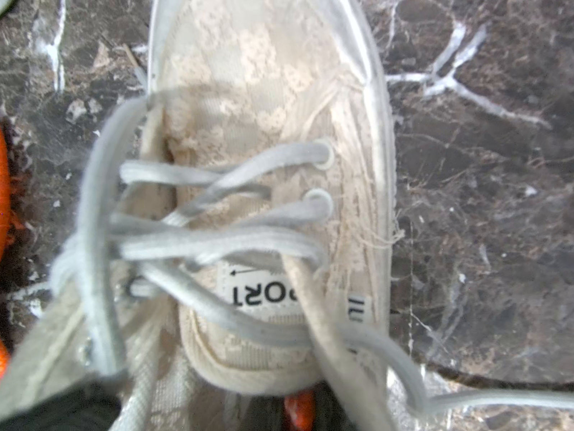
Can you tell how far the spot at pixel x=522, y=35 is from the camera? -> 103mm
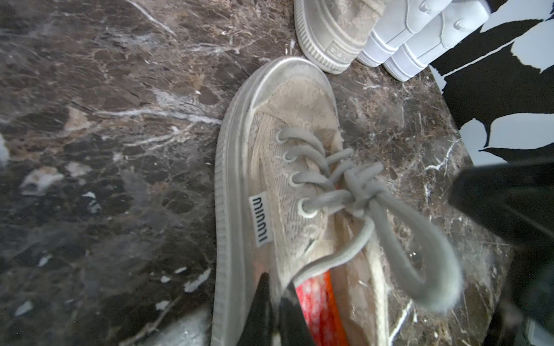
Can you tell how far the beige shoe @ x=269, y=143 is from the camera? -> 117mm
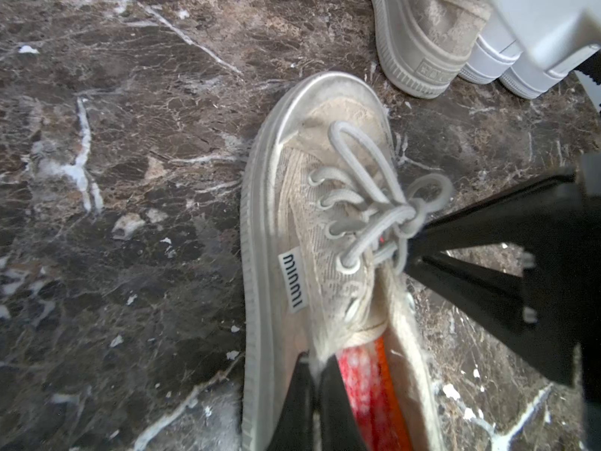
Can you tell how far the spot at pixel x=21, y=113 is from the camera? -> 151mm
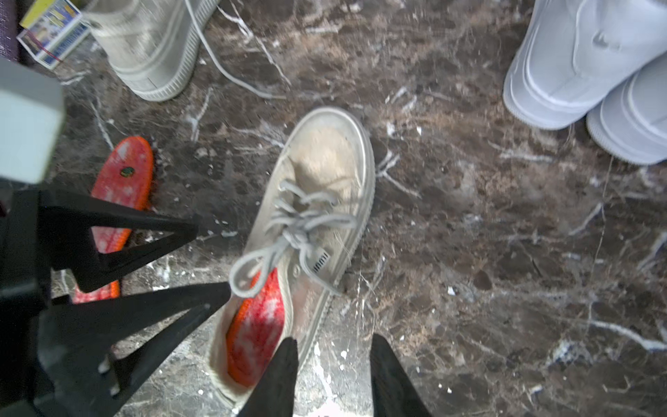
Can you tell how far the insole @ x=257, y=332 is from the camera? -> 197mm
